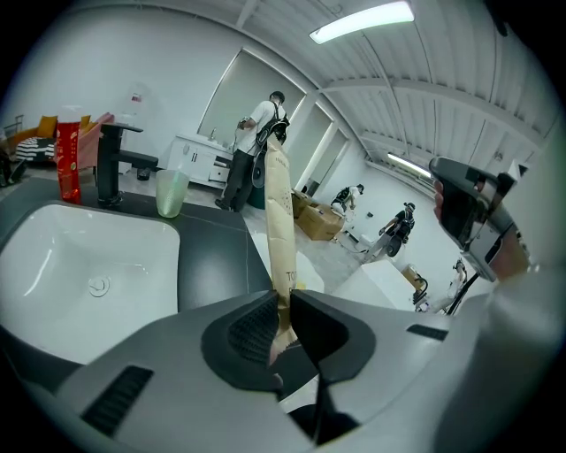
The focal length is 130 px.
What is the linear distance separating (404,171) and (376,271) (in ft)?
14.062

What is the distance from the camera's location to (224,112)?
184.3 centimetres

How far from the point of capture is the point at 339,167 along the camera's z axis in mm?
3858

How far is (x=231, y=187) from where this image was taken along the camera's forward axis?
1.686m

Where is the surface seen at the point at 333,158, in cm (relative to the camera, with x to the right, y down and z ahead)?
(148.4, -208.7, 374.2)

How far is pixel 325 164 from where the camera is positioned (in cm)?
374.2

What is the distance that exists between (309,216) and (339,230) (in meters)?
0.820

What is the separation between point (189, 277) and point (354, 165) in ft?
16.800

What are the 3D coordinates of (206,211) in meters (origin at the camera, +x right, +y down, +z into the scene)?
(-0.242, -0.047, 0.374)

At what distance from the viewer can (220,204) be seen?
1.865m

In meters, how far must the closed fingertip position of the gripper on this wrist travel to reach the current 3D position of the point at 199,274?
0.198

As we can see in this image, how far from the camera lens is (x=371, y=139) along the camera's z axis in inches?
112.29

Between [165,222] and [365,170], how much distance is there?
5811 mm

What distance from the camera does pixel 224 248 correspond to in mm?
297

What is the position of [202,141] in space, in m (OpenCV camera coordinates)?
(-1.170, -1.211, 1.533)

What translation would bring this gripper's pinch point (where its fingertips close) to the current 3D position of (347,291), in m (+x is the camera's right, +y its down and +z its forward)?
(0.618, 0.611, 1.107)

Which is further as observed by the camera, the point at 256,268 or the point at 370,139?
the point at 370,139

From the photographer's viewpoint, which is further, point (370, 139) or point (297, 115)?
point (370, 139)

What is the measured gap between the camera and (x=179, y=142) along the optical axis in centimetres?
136.0

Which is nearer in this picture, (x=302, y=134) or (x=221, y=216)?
(x=221, y=216)

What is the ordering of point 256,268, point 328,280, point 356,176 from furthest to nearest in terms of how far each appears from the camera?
point 356,176 > point 328,280 > point 256,268

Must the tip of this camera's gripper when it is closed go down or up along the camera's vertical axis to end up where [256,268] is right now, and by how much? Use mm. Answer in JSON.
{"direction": "down", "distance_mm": 44}

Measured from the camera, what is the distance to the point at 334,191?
4424 millimetres

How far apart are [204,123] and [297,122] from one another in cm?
192.3

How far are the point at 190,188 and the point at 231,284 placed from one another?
7.823 feet

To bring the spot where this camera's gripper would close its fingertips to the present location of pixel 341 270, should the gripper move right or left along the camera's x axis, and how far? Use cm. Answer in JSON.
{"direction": "right", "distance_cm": 99.3}

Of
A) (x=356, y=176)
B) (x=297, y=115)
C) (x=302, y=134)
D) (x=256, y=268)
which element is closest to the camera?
(x=256, y=268)
